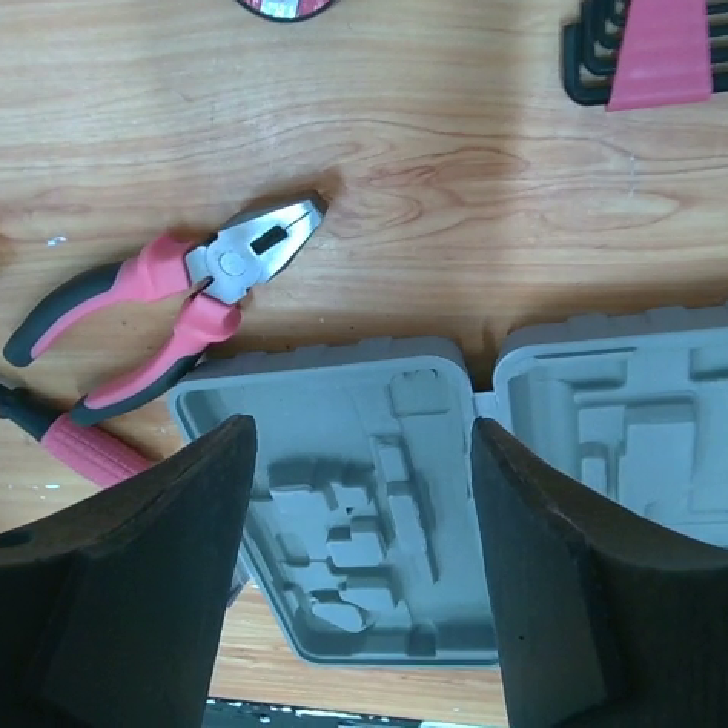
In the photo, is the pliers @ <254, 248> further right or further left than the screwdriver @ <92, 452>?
right
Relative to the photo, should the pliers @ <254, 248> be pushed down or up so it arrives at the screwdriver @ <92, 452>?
down
